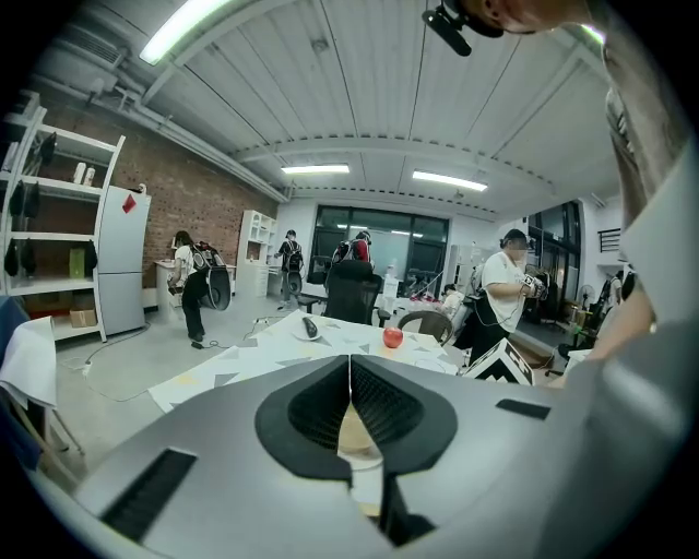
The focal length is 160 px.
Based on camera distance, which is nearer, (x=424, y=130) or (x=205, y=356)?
(x=205, y=356)

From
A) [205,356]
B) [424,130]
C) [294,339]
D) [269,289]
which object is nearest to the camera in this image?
[294,339]

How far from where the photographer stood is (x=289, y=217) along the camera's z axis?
4.177 meters

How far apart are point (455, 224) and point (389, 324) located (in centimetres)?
295.2

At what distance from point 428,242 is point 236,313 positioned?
4427 millimetres

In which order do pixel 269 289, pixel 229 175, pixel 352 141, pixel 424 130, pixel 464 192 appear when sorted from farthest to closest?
pixel 269 289 → pixel 464 192 → pixel 229 175 → pixel 352 141 → pixel 424 130

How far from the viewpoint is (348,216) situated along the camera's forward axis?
4.216 metres

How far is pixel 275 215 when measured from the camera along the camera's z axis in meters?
4.247

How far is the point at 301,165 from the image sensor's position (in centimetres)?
236.9

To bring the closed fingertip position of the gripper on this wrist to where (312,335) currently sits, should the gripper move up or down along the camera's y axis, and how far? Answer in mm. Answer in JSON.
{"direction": "down", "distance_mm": 165}

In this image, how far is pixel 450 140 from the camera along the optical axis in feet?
5.355

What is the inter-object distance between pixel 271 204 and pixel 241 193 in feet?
3.459

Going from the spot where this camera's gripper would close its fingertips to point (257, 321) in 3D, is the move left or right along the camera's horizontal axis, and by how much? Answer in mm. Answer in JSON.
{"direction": "left", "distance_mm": 1343}

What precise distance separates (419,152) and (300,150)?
1.746 meters

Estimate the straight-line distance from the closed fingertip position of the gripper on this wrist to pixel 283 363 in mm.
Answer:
399

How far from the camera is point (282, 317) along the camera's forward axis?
258.4cm

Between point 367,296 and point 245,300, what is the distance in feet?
8.864

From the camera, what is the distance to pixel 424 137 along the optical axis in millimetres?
1728

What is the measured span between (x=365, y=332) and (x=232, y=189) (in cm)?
365.6

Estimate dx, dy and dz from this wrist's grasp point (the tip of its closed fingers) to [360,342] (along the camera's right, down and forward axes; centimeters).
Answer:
(4.4, 20.6, 50.7)

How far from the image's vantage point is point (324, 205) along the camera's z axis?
169.25 inches

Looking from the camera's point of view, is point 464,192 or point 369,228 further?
point 369,228

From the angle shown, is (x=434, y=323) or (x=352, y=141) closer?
(x=434, y=323)

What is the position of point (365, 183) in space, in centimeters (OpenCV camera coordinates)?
(40.2, -209.6, 347.6)

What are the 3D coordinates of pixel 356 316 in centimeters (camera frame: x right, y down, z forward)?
(8.0, 36.2, 145.4)

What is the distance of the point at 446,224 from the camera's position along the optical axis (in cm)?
385.2

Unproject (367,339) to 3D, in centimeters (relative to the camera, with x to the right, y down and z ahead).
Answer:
(8.2, 26.1, 65.3)
